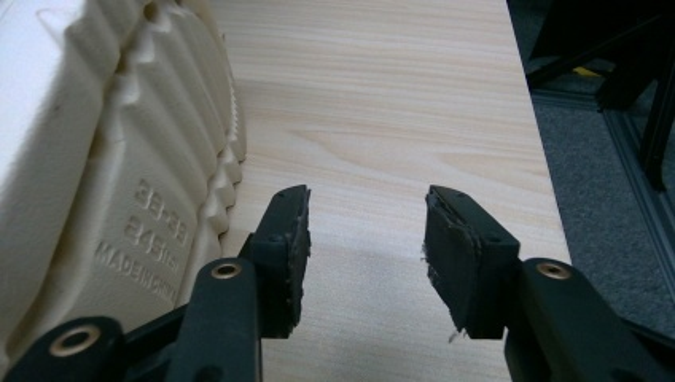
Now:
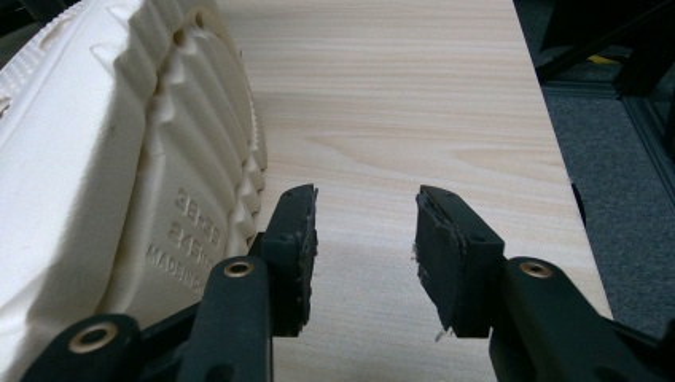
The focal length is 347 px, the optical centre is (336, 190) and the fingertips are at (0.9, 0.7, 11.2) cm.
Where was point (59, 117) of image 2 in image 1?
out of view
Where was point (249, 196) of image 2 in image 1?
[223, 189]
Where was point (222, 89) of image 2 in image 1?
[198, 73]
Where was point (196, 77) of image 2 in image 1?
[169, 57]
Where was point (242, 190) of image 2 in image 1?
[216, 182]
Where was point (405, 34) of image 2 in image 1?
[398, 30]
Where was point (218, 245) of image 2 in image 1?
[185, 242]
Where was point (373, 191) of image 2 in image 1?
[355, 191]
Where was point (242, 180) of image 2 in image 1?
[217, 172]
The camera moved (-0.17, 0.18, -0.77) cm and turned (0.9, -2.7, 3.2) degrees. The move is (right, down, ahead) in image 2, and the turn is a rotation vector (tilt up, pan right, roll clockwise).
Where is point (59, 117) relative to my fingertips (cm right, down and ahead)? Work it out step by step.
In image 1: out of view, so can't triangulate
Estimated depth ≈ 7.4 cm
Right of the camera = (x - centre x) × depth / focal length = (59 - 336) × 7.4 / 347 = -5.9 cm
Down from the camera = (y - centre y) × depth / focal length = (117 - 190) × 7.4 / 347 = -1.6 cm
Offset = (right, down, depth) - fingertips = (-5.9, -1.6, 7.4) - (0.9, 0.7, 11.2) = (-6.8, -2.3, -3.8) cm
Between the fingers? no
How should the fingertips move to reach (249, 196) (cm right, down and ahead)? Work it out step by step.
In image 1: (223, 189)
Lens distortion: small
Corrected for the turn = (223, 189) rotated by (-0.9, 2.7, -3.2) degrees = (241, 200)
Disparity in x = 241 - 249 = -8 px, too small to triangulate
Estimated depth ≈ 16.8 cm
Right of the camera = (x - centre x) × depth / focal length = (249 - 336) × 16.8 / 347 = -4.2 cm
Down from the camera = (y - centre y) × depth / focal length = (196 - 190) × 16.8 / 347 = 0.3 cm
Offset = (right, down, depth) - fingertips = (-4.2, 0.3, 16.8) - (0.9, 0.7, 11.2) = (-5.1, -0.4, 5.6) cm
Between the fingers? no
